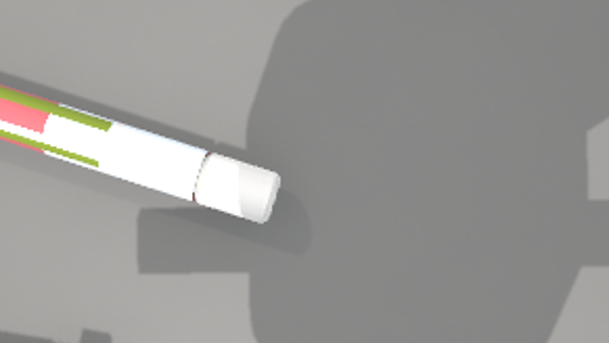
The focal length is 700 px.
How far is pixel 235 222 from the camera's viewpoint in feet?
0.446

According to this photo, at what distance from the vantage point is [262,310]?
0.134 m

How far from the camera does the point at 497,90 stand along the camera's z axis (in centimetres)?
14.1

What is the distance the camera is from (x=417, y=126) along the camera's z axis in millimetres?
139

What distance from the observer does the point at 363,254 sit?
0.136m

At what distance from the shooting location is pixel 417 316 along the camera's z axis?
0.135m

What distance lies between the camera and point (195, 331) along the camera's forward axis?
0.437 ft

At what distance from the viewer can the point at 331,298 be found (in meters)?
0.135
